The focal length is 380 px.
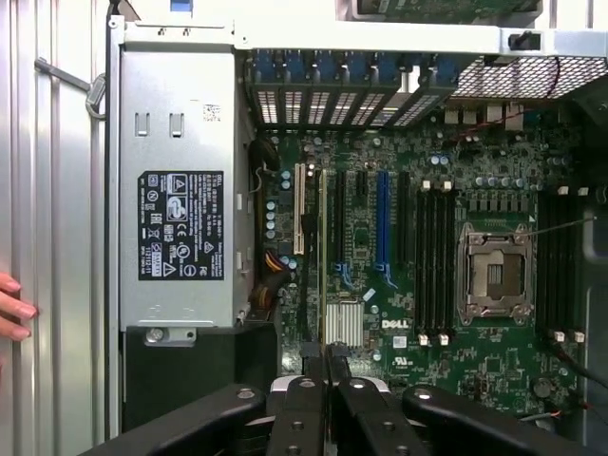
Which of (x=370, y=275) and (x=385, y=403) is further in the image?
(x=370, y=275)

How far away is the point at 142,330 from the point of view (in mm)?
218

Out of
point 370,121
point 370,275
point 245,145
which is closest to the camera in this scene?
point 245,145

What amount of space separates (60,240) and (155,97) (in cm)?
24.5

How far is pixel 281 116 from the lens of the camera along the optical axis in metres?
0.333

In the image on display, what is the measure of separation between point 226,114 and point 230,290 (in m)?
0.103

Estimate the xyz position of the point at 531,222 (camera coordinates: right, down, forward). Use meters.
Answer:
(0.231, -0.010, 0.374)

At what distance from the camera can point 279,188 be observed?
0.363m

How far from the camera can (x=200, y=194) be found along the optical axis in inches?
8.63

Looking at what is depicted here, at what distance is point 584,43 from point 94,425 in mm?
517

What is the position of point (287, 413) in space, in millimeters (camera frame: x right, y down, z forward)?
(-4, 43, 88)

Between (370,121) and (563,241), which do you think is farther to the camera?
(563,241)

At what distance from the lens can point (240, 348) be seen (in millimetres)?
224

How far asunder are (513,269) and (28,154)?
50.2 centimetres

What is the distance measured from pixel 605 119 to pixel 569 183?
0.075 metres

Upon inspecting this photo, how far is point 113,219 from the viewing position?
0.708 ft

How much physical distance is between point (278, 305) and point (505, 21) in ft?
1.143

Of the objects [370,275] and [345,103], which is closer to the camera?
[345,103]

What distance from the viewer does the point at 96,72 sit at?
37.5 centimetres

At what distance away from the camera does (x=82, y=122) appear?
376 millimetres

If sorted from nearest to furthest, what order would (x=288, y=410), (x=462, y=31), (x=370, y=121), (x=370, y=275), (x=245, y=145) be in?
(x=288, y=410)
(x=462, y=31)
(x=245, y=145)
(x=370, y=121)
(x=370, y=275)

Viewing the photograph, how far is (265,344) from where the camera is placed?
24.4cm

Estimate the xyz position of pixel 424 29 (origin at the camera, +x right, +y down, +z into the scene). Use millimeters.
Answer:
(71, -119, 218)
